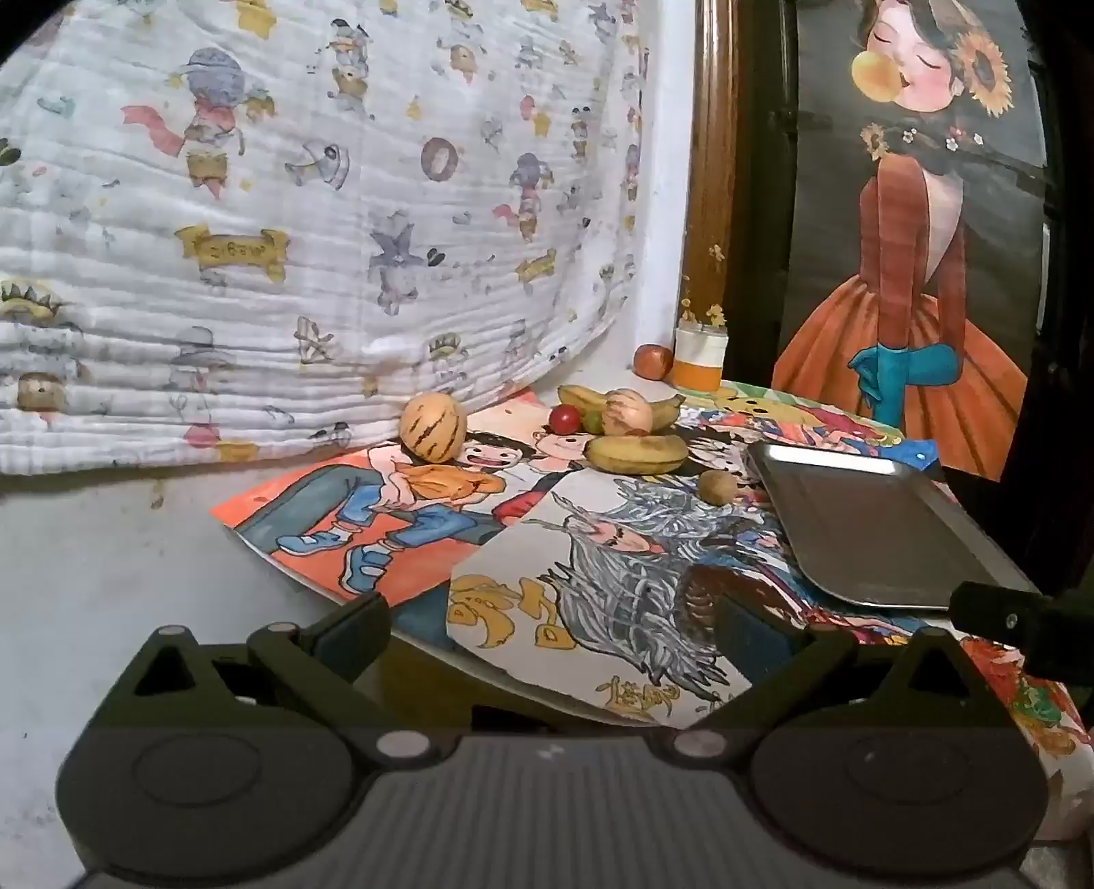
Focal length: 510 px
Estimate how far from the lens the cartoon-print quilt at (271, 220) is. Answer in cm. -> 22.7 centimetres
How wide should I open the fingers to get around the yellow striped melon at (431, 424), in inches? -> 2.0 inches
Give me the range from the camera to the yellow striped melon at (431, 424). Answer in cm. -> 36.6 centimetres
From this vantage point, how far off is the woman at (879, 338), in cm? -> 84.7 centimetres
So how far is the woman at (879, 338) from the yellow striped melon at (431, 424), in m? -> 0.925 metres
